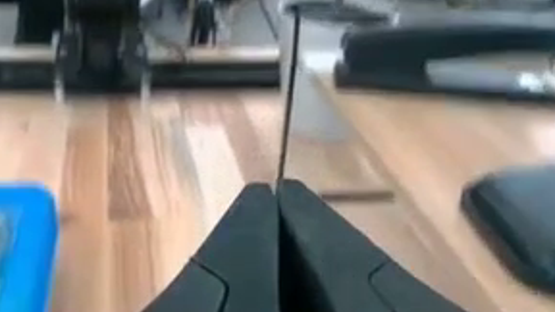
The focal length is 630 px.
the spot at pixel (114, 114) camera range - 76.2 cm
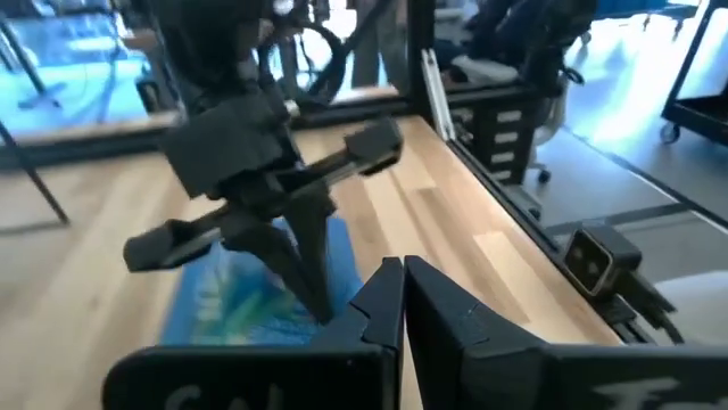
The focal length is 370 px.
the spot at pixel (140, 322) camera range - 31.4 cm
